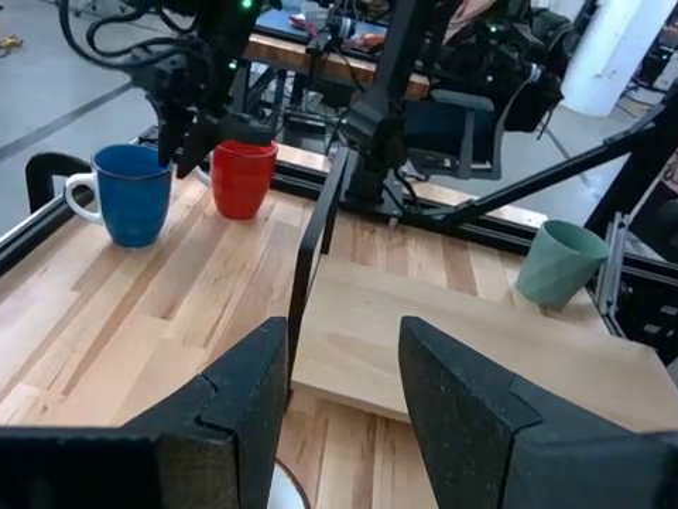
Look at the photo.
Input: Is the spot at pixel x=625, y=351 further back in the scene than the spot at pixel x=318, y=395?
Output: yep
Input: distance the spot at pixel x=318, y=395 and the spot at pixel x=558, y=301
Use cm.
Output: 41.2 centimeters
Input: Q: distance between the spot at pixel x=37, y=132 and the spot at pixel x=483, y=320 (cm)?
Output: 276.6 centimeters
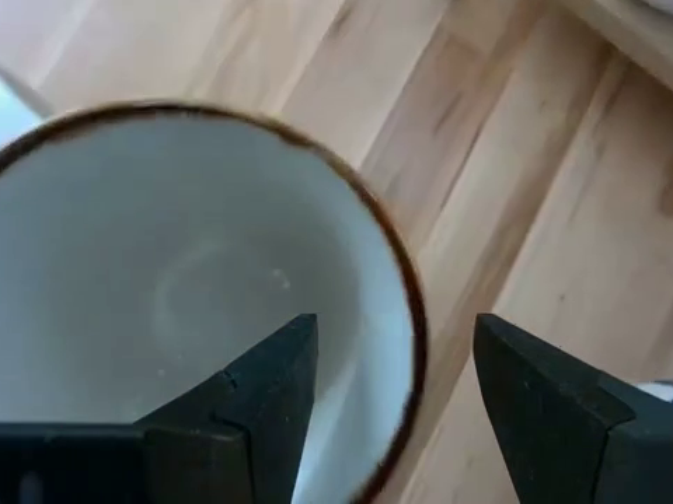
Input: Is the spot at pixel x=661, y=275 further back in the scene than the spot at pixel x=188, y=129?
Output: yep
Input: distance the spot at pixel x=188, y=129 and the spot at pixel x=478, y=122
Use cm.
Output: 16.5 centimeters
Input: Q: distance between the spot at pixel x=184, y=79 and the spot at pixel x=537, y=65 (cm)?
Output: 17.0 centimeters
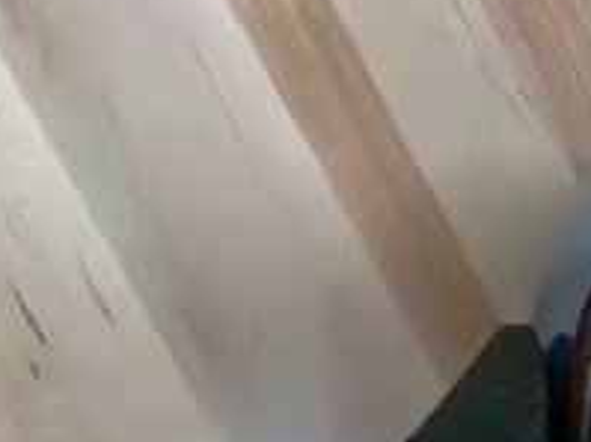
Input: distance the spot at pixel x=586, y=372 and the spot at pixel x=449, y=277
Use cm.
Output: 10.6 centimeters
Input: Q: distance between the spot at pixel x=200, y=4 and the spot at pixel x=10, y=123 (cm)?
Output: 4.4 centimeters
